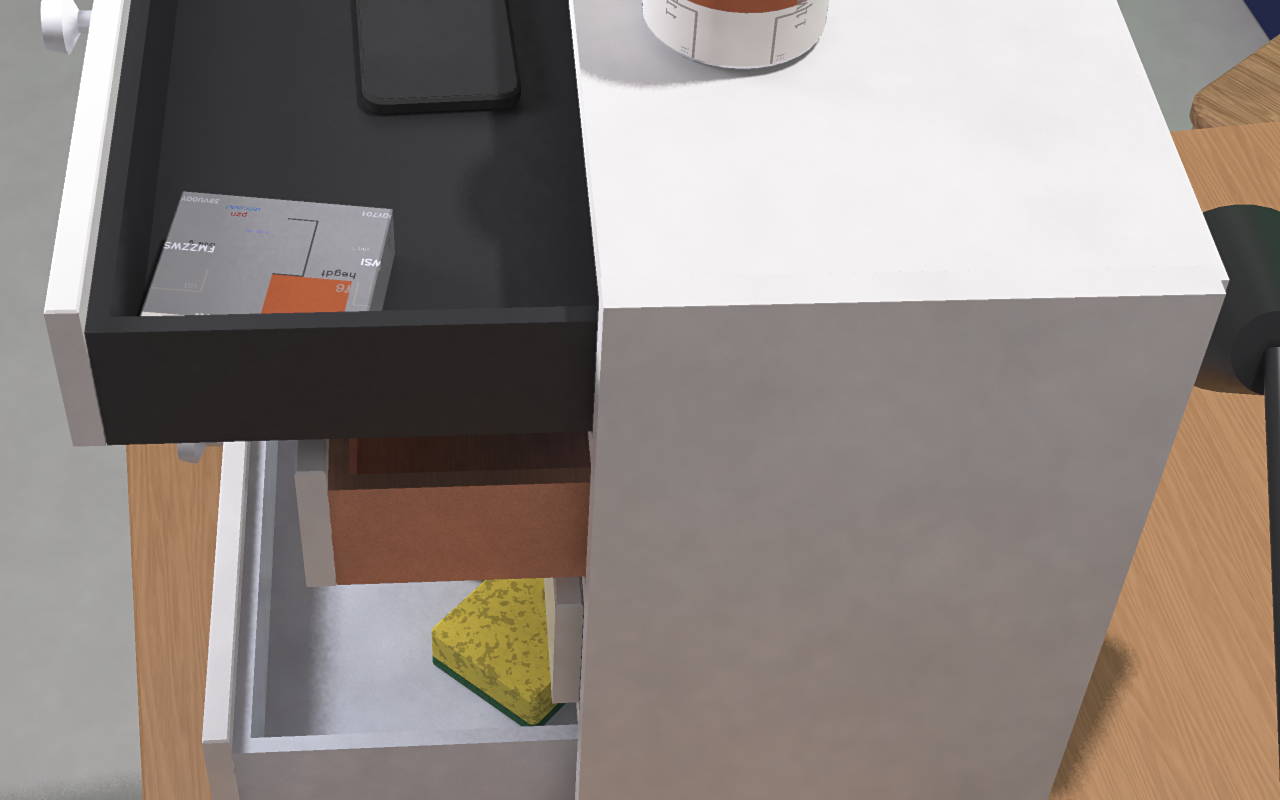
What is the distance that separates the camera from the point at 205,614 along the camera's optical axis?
119.0 centimetres

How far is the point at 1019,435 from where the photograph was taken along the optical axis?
782mm

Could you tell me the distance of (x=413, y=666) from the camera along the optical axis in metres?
1.04

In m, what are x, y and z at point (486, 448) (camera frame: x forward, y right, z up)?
(0.904, -0.067, -0.021)

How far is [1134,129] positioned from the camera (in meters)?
0.80

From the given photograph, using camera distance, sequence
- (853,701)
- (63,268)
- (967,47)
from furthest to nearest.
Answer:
(853,701) → (967,47) → (63,268)

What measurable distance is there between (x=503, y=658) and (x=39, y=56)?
88.87 inches

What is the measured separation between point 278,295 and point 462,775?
0.28m

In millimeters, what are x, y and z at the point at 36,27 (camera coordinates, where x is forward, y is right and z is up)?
(3070, -895, 553)

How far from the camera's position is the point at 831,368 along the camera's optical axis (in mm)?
747

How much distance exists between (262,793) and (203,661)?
0.22 metres

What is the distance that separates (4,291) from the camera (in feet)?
8.81

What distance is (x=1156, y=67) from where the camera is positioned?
3139mm

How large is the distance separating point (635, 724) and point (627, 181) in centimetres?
26.2

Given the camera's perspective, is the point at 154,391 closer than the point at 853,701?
Yes

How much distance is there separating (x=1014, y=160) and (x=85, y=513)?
1.85 metres

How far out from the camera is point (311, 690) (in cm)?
102.8

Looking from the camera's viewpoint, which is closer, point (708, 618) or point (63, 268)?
point (63, 268)

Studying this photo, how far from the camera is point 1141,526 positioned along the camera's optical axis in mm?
829

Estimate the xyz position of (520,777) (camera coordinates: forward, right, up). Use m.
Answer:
(0.968, -0.056, -0.177)

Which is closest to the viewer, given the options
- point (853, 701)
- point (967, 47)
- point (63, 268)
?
point (63, 268)

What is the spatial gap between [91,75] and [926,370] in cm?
34.7

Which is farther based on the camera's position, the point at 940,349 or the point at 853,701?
the point at 853,701
